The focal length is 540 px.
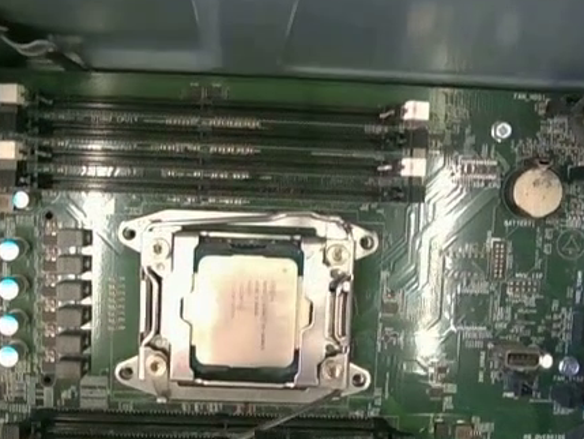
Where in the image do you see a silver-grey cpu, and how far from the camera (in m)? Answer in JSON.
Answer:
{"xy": [245, 311], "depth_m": 0.209}

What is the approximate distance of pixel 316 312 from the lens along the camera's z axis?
21.3 centimetres

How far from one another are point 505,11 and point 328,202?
9.4 centimetres

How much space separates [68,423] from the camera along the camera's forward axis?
0.680ft

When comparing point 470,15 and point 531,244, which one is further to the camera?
point 531,244

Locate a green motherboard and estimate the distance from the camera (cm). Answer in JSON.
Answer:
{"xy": [459, 311], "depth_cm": 22.6}

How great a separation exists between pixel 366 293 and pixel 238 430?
0.252 feet

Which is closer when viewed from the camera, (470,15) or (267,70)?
(470,15)

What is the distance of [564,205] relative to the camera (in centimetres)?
23.0

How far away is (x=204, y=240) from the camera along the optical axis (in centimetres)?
21.2

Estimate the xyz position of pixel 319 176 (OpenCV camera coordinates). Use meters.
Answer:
(0.010, -0.017, 0.217)

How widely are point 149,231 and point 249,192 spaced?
0.043m

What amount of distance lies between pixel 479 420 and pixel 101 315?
0.164 meters

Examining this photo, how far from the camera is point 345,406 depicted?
8.74 inches

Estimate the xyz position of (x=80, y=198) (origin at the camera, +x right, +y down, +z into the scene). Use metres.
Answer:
(-0.084, -0.008, 0.210)

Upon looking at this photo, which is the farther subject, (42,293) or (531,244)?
(531,244)

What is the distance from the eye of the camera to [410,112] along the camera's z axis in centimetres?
20.6

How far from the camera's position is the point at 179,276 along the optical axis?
0.682 feet

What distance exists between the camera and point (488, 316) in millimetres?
227
